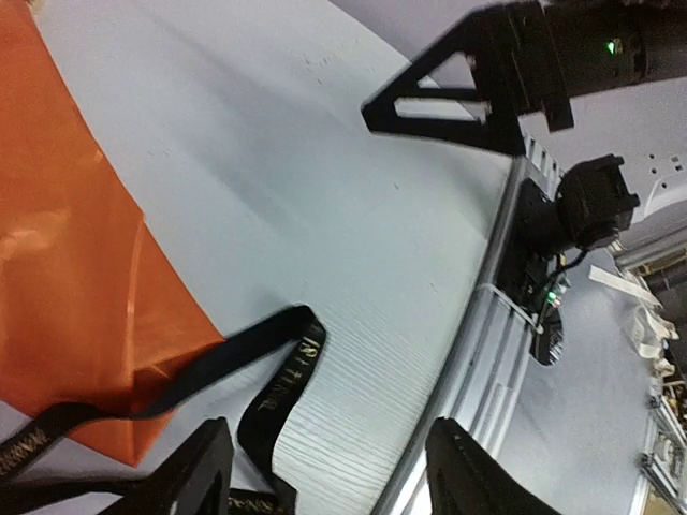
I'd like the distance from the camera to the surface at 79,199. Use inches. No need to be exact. 8
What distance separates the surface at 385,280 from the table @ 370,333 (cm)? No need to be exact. 5
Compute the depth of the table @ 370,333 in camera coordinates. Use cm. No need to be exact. 30
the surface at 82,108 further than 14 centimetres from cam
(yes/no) Yes
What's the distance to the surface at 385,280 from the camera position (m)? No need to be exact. 0.33
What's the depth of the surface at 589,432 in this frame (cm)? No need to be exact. 37
